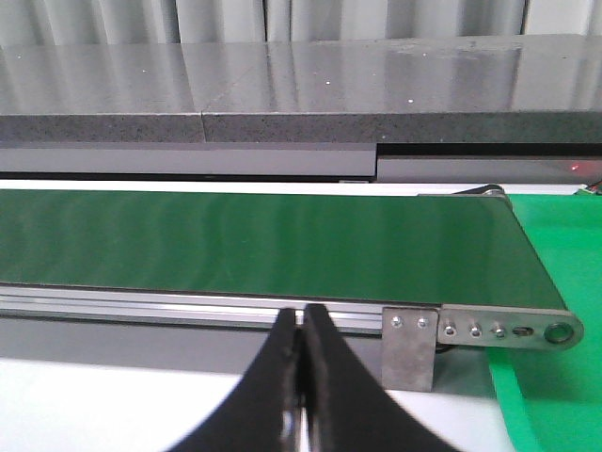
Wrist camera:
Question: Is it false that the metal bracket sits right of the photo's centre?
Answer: No.

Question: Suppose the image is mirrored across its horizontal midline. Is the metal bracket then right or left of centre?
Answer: Right.

